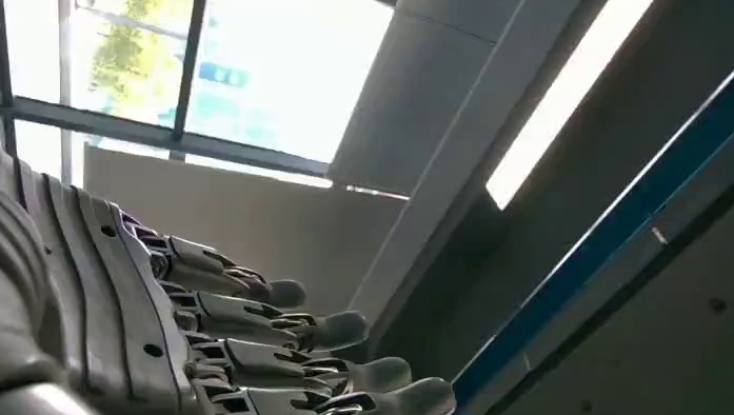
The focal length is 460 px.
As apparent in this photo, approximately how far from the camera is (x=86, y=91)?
9.973 feet

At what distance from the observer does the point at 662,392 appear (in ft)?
8.170

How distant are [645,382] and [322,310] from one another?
300.3 centimetres

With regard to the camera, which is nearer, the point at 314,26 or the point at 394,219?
the point at 314,26

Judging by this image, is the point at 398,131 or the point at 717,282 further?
the point at 398,131

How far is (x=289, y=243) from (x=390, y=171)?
1.132m

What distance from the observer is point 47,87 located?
9.768 feet

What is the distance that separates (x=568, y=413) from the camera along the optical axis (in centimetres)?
303.3

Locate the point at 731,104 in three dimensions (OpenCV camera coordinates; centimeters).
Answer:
(107.0, -30.2, 135.8)

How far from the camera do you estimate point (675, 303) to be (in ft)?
7.999

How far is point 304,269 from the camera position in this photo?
429.8 centimetres

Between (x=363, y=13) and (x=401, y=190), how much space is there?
145.4cm

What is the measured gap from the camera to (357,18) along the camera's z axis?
294.3 cm

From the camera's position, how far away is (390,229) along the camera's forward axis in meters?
4.113

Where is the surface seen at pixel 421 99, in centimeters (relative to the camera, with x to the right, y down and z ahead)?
(38.4, -76.2, 324.0)

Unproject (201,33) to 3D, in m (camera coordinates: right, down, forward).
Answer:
(-1.050, -1.106, 2.861)

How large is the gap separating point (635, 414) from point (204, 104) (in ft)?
11.037

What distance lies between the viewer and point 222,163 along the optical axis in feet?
11.123

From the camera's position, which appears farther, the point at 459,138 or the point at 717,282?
the point at 459,138

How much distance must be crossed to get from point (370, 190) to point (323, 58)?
1142 millimetres

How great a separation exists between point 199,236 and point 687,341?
3.396 metres
